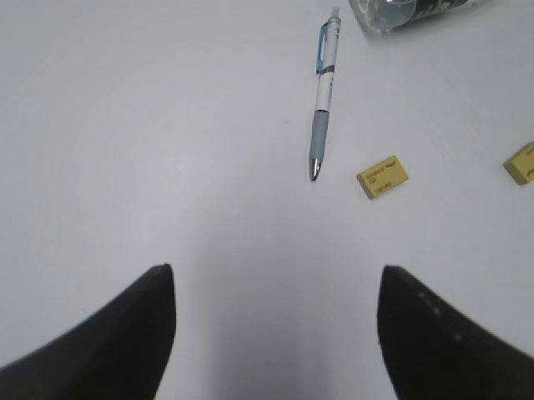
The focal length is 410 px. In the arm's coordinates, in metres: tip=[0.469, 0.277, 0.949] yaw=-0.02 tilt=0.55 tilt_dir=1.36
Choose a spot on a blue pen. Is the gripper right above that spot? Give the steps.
Blue pen: pixel (323, 87)
Spot straight below the gripper: (243, 271)
Error right in the image ≈ 0.059 m
Error up in the image ≈ 0.138 m
Image right, in the arm's axes = (cos(yaw), sin(yaw)) = (cos(-0.02), sin(-0.02)) = (1.000, -0.020)
Image up, in the arm's axes = (-sin(yaw), cos(yaw)) = (0.020, 1.000)
Move = error right × image right + error up × image up = 0.059 × (1.000, -0.020) + 0.138 × (0.020, 1.000) = (0.062, 0.137) m
Goal = tip + move = (0.469, 0.277) + (0.062, 0.137) = (0.531, 0.414) m
Distance to move = √(0.062² + 0.137²) = 0.150 m
Lined up (within 0.02 m)? 0.150 ≥ 0.02, so no
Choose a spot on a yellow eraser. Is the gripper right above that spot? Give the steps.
Yellow eraser: pixel (383, 175)
Spot straight below the gripper: (243, 271)
Error right in the image ≈ 0.102 m
Error up in the image ≈ 0.070 m
Image right, in the arm's axes = (cos(yaw), sin(yaw)) = (cos(-0.02), sin(-0.02)) = (1.000, -0.020)
Image up, in the arm's axes = (-sin(yaw), cos(yaw)) = (0.020, 1.000)
Move = error right × image right + error up × image up = 0.102 × (1.000, -0.020) + 0.070 × (0.020, 1.000) = (0.103, 0.068) m
Goal = tip + move = (0.469, 0.277) + (0.103, 0.068) = (0.572, 0.345) m
Distance to move = √(0.103² + 0.068²) = 0.123 m
Lined up (within 0.02 m)? 0.123 ≥ 0.02, so no
